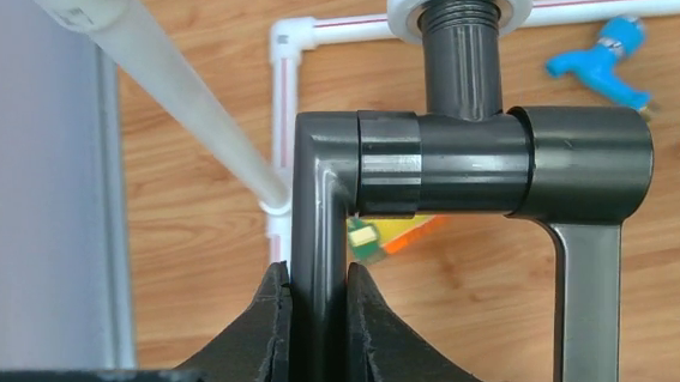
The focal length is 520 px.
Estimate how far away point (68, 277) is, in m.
0.535
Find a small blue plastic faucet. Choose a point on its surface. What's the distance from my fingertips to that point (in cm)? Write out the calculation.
Where the fingertips would meet: pixel (323, 273), depth ≈ 14.9 cm
Small blue plastic faucet: pixel (593, 62), depth ≈ 49.2 cm
Forward = object depth - fingertip depth = 49.2 - 14.9 = 34.3 cm
Right of the fingertips ≈ 25.4 cm
Down from the fingertips ≈ -16.1 cm
Distance = √(forward² + right² + down²) = √(34.3² + 25.4² + (-16.1)²) = 45.6 cm
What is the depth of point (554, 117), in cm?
11.8
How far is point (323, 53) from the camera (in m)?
0.562
